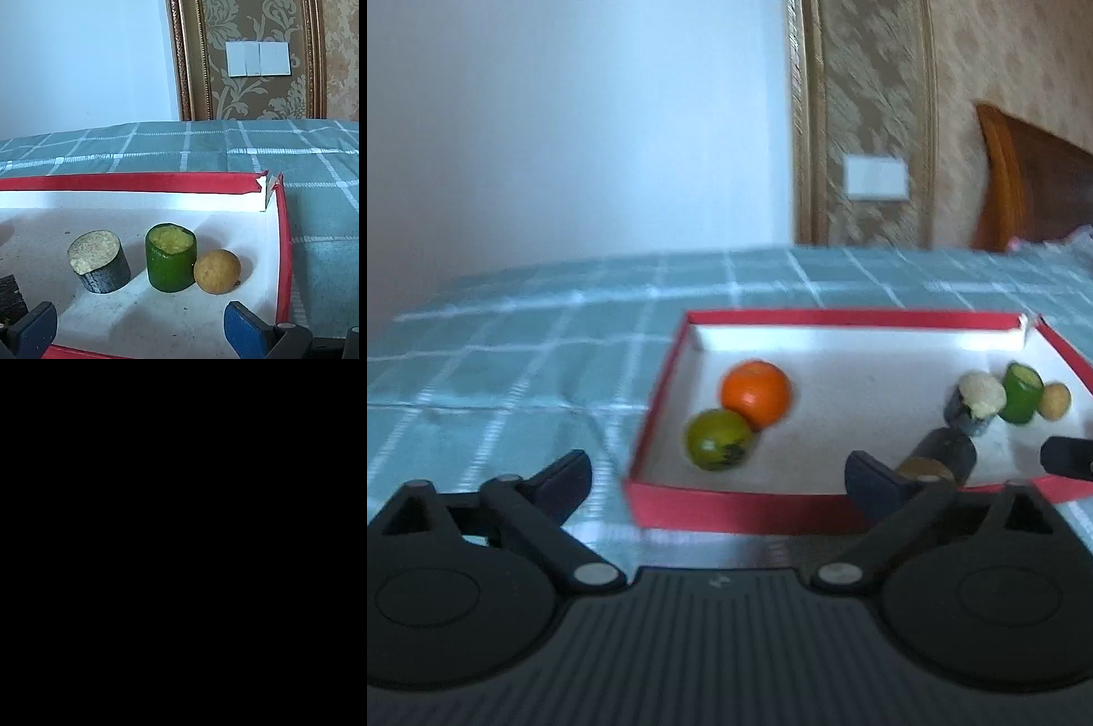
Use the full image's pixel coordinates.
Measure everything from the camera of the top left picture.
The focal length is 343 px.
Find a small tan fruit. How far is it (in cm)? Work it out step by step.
Position in the image: (216, 271)
Edges: (193, 271), (241, 271)
Apparent span = 241 − 193 = 48 px
True span ≈ 3.0 cm
Depth = focal length × true span ÷ apparent span = 343 × 3.0 ÷ 48 = 21.4 cm
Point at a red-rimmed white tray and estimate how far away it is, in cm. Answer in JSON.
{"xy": [126, 183], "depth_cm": 31.8}
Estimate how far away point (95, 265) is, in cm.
21.2
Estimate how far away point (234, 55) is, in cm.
74.4
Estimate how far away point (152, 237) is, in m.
0.222
